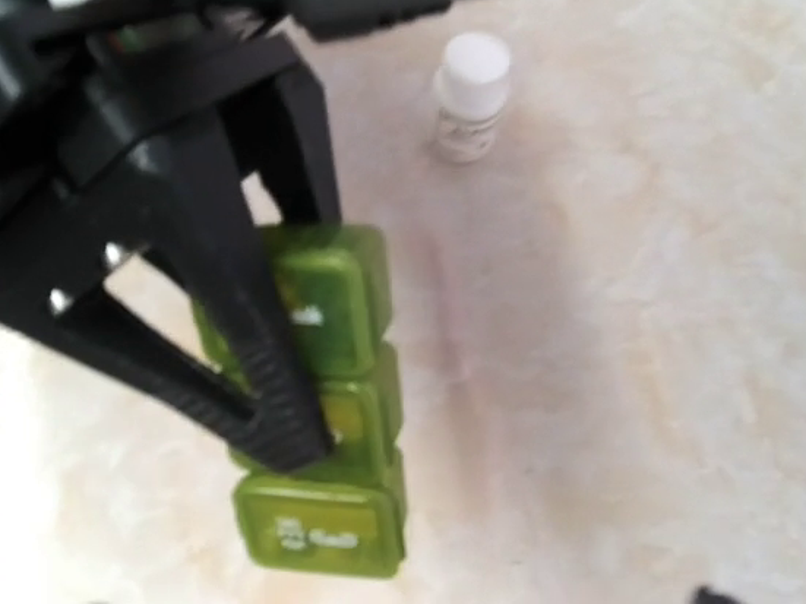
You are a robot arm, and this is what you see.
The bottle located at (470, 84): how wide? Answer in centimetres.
Approximately 3.2 cm.
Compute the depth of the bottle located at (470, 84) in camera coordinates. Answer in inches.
Approximately 12.2 in.
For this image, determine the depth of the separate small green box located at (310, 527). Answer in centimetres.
Approximately 17.2 cm.
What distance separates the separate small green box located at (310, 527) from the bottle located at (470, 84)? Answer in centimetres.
Approximately 20.2 cm.
